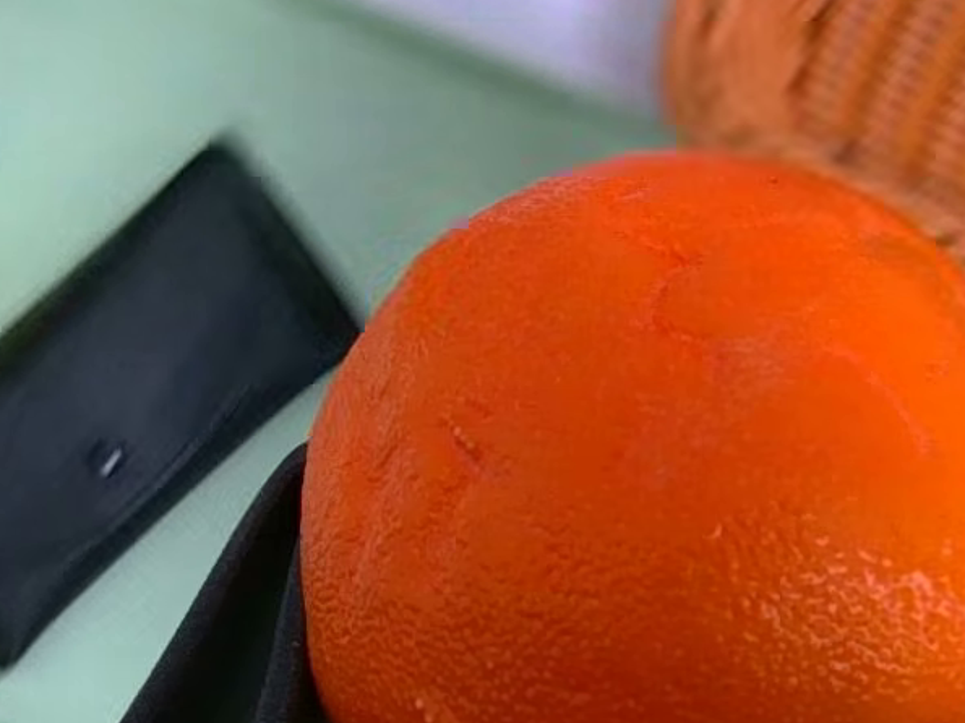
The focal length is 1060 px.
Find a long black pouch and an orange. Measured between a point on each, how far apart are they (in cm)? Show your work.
Long black pouch: at (193, 325), depth ≈ 30.6 cm
Orange: at (712, 608), depth ≈ 7.2 cm
Difference across the image ≈ 13.6 cm
Depth difference = 30.6 - 7.2 = 23.4 cm
Total distance = √(difference across the image² + depth difference²) = √(13.6² + 23.4²) = 27.1 cm
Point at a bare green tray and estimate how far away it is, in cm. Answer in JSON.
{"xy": [122, 44], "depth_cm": 33.9}
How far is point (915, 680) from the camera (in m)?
0.073
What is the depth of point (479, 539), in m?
0.075
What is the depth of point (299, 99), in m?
0.340
